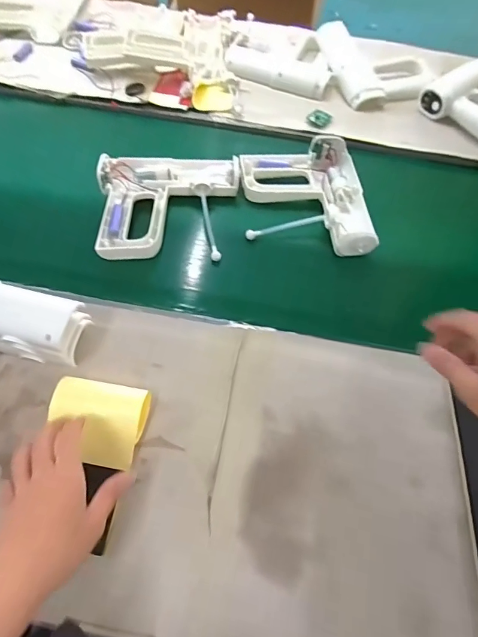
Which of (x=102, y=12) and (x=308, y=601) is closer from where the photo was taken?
(x=308, y=601)

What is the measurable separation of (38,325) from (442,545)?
47.8 cm

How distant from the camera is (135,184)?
65.5 cm

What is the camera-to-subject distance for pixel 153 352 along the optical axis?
510mm

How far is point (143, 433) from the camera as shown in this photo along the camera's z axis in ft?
1.51

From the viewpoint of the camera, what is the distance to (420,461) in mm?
462

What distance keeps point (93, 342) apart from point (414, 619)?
1.482 feet

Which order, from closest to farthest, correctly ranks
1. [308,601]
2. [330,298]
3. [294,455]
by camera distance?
[308,601]
[294,455]
[330,298]

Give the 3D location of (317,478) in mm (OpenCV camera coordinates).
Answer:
(86, 177, 450)

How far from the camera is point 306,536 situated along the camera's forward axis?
42.1 centimetres

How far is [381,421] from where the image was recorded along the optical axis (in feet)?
1.58

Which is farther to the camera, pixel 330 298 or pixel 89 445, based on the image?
pixel 330 298

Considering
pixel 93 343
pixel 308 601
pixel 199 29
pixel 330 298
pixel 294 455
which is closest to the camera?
pixel 308 601

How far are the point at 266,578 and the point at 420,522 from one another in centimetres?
17.3

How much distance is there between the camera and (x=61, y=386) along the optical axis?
45.5 cm

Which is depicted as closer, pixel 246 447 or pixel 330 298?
pixel 246 447

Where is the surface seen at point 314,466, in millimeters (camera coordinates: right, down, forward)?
(85, 165, 456)

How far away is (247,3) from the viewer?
4.536 ft

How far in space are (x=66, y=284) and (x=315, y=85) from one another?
693 mm

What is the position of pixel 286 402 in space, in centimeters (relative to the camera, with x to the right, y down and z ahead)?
(5.6, 9.9, 48.2)

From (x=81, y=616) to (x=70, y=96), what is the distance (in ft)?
2.64

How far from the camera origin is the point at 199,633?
1.256ft

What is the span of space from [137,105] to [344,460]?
0.69m
